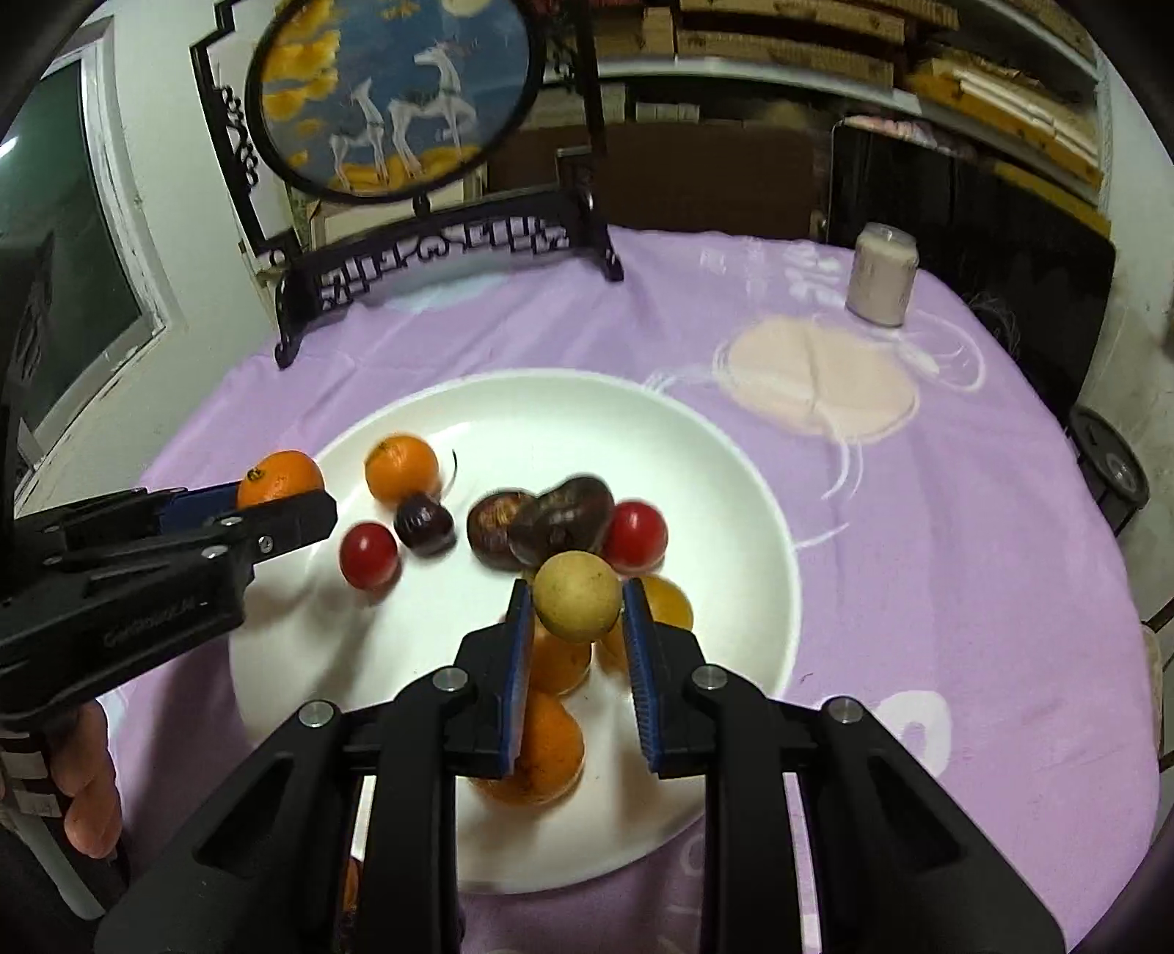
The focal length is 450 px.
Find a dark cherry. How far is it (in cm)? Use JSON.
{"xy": [425, 528], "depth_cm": 19.8}
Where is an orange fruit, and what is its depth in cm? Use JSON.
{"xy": [287, 472], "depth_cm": 14.0}
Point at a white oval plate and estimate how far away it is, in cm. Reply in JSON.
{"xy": [315, 637], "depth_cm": 18.2}
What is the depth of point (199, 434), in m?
0.336
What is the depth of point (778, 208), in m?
0.854
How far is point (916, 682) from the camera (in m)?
0.143
